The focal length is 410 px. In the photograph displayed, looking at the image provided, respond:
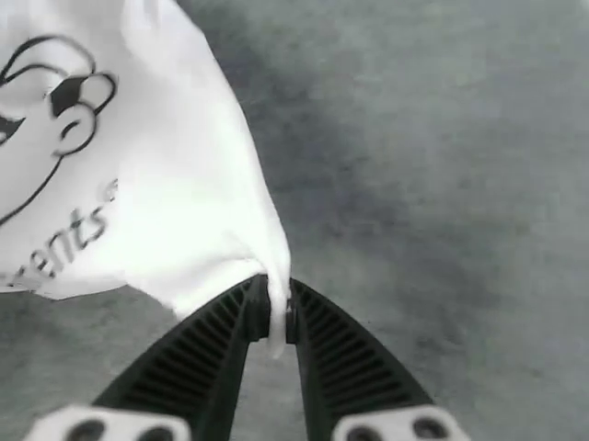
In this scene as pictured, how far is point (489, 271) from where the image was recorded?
0.302 meters

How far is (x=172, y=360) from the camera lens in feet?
0.303

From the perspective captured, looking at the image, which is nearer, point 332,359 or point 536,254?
point 332,359

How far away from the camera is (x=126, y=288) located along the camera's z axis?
0.256 m

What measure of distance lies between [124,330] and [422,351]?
0.201 meters

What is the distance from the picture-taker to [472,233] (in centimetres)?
29.7

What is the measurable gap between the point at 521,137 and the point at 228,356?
0.913 feet

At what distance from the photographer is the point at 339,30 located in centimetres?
26.4

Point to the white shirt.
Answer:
(138, 184)

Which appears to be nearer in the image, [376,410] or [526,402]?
[376,410]

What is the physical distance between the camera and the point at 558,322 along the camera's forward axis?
316mm

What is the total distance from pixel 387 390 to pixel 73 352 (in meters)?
0.234

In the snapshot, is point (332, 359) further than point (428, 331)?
No

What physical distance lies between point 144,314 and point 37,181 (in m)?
0.115

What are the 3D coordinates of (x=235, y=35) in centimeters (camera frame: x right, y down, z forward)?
(-4.1, -11.3, 25.3)

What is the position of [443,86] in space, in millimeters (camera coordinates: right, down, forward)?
(94, -91, 281)

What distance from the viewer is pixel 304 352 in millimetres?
103

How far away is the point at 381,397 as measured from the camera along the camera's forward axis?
0.085 m
